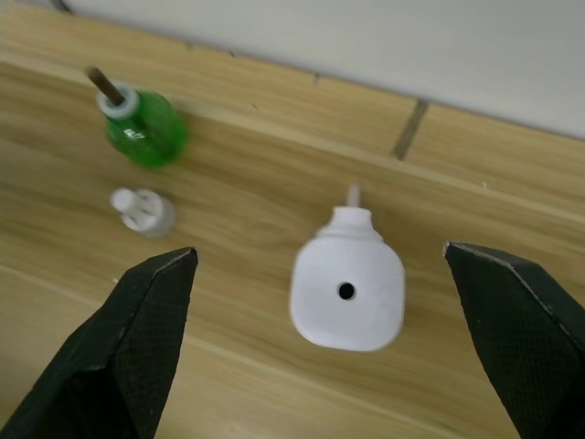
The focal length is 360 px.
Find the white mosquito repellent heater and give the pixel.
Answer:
(347, 291)

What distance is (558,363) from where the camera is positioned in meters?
0.060

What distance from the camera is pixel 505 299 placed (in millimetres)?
74

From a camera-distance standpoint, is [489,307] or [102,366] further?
[489,307]

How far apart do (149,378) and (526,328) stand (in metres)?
0.073

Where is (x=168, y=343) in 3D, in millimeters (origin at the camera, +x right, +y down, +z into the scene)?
(-28, 27, 79)

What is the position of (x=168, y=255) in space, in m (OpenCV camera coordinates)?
(-0.032, 0.009, 0.091)

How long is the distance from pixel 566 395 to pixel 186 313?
0.083 meters

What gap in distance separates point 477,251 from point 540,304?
2.5 centimetres

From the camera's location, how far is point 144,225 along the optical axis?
0.709 feet

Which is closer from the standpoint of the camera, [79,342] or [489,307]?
[79,342]

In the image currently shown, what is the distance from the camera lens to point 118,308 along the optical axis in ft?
0.214

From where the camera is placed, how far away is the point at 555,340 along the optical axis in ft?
0.198

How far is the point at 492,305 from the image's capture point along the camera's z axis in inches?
3.09

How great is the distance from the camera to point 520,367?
0.069 meters

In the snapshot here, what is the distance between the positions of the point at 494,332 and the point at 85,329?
8.3 centimetres

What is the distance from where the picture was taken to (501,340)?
0.075 meters
